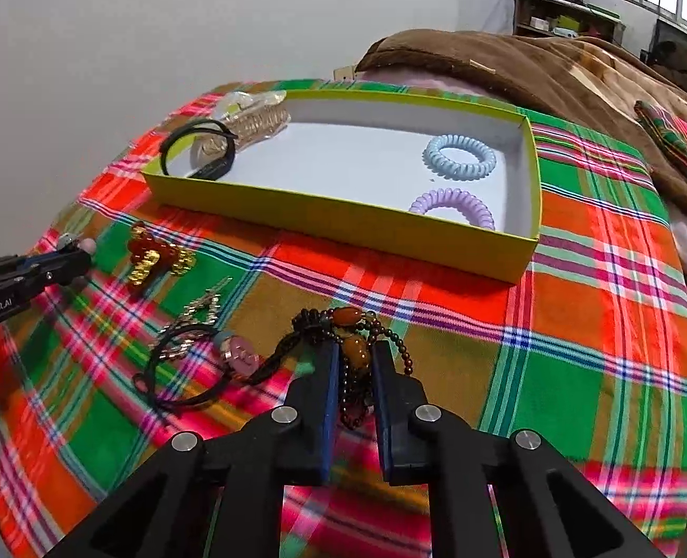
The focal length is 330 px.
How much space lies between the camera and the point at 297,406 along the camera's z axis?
0.082 metres

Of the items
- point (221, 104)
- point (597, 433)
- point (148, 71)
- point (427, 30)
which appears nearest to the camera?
point (597, 433)

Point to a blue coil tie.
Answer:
[460,156]

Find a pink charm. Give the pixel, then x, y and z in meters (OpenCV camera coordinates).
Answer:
[241,356], at (-0.044, 0.034, 0.133)

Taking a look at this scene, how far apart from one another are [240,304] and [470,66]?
16.28 inches

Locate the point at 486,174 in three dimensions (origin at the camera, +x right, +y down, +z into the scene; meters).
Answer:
(0.100, -0.073, 0.204)

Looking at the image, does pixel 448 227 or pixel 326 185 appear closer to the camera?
pixel 448 227

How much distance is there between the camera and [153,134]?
345 mm

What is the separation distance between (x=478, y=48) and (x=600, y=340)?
0.472 m

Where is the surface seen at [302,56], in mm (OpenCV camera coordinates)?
(-144, -754, 911)

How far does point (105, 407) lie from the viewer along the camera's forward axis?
13.2 centimetres

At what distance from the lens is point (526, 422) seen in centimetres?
11.0

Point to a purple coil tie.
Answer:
(454, 201)

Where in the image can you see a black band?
[207, 148]

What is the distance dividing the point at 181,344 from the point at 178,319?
16 mm

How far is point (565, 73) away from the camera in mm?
384

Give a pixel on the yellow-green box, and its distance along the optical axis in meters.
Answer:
[344,222], 0.167 meters

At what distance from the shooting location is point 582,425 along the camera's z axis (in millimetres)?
102

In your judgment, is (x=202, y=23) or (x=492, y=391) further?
(x=202, y=23)

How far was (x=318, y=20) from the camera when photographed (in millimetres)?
848

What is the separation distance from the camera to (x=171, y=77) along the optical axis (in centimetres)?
69.0

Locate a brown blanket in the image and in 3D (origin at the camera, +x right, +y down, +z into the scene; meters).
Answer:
(539, 69), at (0.313, -0.334, 0.368)
